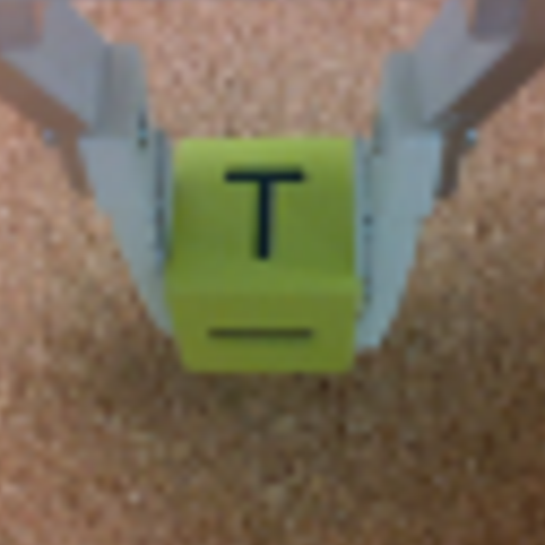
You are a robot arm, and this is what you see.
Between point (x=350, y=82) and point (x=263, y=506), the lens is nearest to point (x=263, y=506).
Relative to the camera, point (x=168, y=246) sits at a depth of seven inches.
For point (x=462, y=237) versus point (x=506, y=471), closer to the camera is point (x=506, y=471).
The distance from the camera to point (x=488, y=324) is eight inches.
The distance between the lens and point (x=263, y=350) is seven inches.
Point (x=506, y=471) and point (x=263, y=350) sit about two inches from each other.
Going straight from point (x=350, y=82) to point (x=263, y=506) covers five inches.
